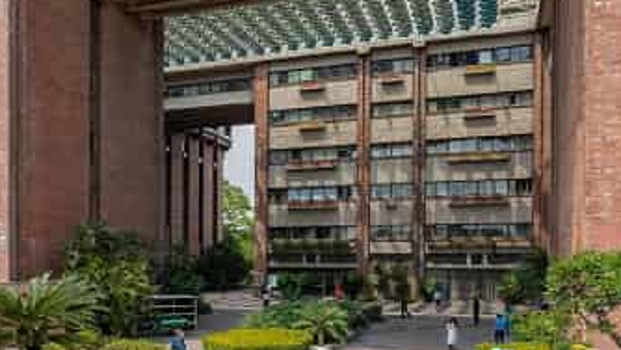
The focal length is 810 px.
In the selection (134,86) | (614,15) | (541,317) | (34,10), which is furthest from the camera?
(134,86)

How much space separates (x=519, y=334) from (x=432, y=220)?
3652 centimetres

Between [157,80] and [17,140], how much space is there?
11.8m

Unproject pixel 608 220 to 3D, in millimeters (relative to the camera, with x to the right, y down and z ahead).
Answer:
(7480, 1088, 22581)

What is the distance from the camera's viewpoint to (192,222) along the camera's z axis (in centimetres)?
7503

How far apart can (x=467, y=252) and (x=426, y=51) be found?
13.7 meters

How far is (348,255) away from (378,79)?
12562 millimetres

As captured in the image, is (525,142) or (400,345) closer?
(400,345)

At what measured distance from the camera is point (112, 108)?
35586mm

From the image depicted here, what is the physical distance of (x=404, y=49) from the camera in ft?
189

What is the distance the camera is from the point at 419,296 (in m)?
56.4

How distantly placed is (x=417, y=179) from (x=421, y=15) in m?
11.3

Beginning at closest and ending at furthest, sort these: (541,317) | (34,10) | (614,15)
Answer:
(541,317) < (614,15) < (34,10)

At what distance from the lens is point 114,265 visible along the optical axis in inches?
1191

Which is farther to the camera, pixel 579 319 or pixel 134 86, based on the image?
pixel 134 86

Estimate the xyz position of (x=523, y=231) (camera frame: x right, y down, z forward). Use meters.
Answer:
(13.34, 3.49, 55.78)

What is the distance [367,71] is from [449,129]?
6854 millimetres

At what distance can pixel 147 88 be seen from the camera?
38896mm

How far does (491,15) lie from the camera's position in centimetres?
5383

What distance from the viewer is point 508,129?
55.5m

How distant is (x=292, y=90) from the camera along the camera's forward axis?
196 ft

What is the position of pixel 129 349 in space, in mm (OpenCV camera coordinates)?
(-3054, 2915, 13532)

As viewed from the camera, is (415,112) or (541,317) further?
(415,112)
